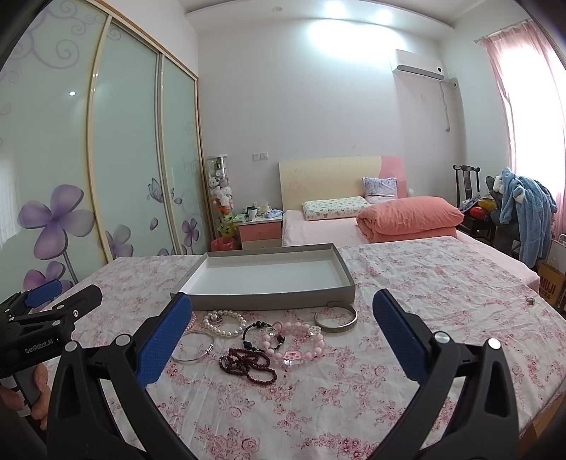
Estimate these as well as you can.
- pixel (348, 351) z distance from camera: 0.239m
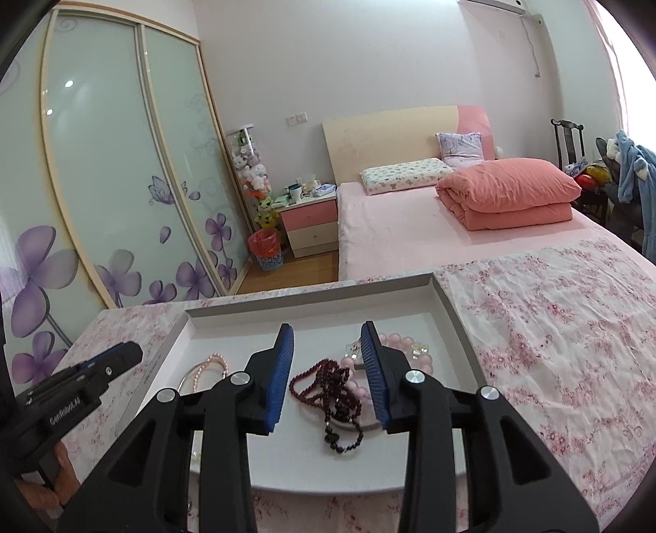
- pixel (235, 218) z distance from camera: 2.072m
